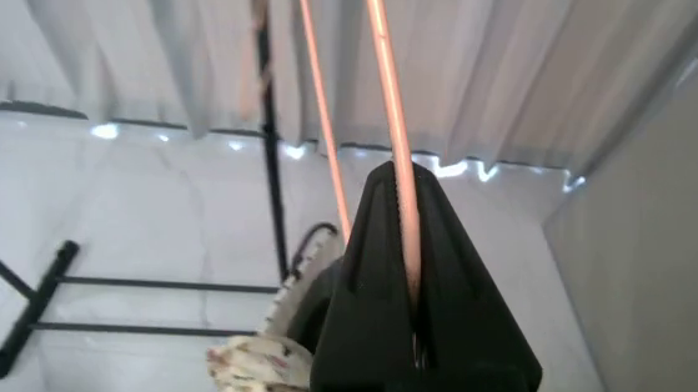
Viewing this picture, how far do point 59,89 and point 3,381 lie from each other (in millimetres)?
1082

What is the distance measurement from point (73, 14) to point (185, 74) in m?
0.390

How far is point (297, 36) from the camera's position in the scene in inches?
52.56

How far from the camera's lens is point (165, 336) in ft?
3.855

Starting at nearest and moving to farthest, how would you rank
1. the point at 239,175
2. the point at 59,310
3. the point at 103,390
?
the point at 103,390 → the point at 59,310 → the point at 239,175

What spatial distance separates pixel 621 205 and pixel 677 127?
0.268m

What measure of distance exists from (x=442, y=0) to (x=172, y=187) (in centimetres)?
114.0

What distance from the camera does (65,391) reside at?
106.8 centimetres

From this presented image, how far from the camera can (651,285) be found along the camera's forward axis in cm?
106.2

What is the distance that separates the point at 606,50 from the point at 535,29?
10.66 inches

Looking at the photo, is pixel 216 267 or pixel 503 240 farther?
pixel 503 240

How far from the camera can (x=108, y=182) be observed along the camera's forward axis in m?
1.513

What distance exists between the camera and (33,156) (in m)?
1.562

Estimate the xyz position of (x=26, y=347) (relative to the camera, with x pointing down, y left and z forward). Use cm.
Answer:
(41.0, 87.1, 112.6)

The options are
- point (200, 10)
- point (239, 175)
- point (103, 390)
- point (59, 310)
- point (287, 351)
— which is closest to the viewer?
point (287, 351)

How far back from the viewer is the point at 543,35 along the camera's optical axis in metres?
1.240

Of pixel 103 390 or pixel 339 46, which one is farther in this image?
pixel 339 46

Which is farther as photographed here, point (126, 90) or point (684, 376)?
point (126, 90)

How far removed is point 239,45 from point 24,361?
3.712 ft

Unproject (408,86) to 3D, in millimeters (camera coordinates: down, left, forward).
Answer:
(-400, -220, 1469)

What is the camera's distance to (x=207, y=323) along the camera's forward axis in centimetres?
120.8

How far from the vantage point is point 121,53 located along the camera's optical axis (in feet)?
4.875

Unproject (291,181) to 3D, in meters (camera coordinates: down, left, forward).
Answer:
(-0.056, 0.222, 1.583)
